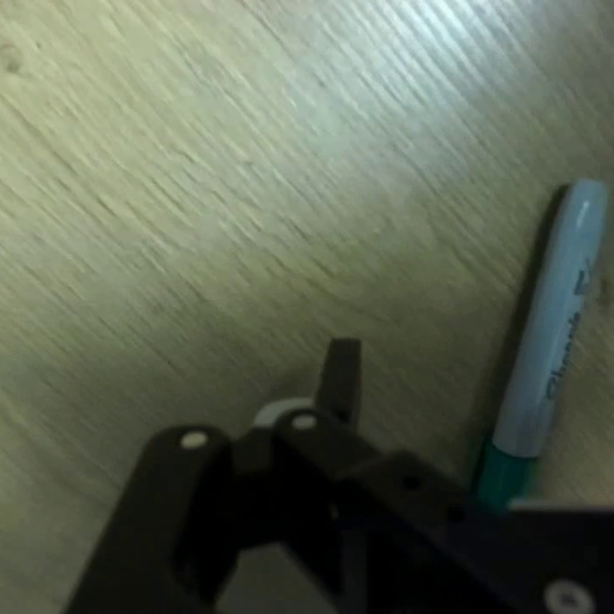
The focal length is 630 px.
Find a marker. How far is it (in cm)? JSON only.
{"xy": [512, 450], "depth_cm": 19.8}
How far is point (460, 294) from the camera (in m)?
0.202
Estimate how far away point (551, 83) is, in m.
0.191
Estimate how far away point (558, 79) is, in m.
0.191
